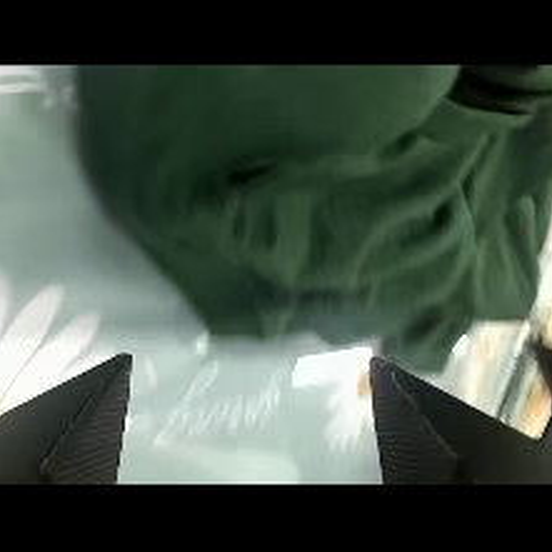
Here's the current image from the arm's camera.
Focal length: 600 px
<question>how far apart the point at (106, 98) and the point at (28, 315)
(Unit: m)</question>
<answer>Straight line: 0.073 m.</answer>
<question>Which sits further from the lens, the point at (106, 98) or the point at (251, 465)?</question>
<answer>That's the point at (251, 465).</answer>
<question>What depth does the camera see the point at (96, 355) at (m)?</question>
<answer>About 0.219 m from the camera.</answer>
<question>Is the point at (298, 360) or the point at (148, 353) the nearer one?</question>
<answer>It's the point at (148, 353).</answer>
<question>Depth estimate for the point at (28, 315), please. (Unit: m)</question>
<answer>Depth: 0.190 m.</answer>
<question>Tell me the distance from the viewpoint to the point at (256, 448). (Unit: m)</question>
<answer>Maybe 0.341 m.</answer>
